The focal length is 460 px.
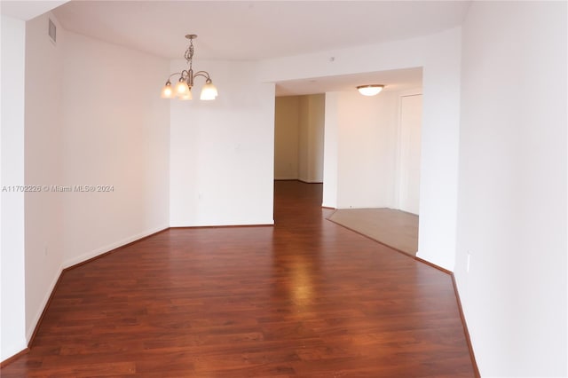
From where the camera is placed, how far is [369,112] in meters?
8.98

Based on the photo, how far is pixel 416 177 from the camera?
844 cm

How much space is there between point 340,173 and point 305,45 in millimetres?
3548

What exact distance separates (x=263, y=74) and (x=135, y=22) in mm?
2655

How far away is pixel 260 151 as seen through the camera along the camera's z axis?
7.34 meters

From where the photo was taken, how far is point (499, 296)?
2.30m

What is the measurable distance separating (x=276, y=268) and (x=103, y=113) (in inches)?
107

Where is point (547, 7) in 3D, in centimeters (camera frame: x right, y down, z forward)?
(97, -67, 170)

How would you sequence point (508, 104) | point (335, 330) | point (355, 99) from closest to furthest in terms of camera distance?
point (508, 104) < point (335, 330) < point (355, 99)

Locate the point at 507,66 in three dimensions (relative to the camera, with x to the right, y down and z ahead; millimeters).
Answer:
(1129, -617, 2344)

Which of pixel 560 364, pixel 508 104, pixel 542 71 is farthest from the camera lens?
pixel 508 104

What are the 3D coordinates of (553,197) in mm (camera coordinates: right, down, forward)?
(914, 29, 1573)

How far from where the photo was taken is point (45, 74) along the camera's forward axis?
12.7 feet

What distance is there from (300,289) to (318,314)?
0.63 meters

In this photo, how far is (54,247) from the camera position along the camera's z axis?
4.36 metres

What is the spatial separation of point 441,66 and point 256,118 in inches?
124

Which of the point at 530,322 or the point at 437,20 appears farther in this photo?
the point at 437,20

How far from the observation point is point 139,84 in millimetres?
6188

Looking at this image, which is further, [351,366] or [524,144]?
[351,366]

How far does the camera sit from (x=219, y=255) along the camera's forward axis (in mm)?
5527

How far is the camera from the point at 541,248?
1.67 meters

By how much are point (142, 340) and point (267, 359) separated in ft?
2.96
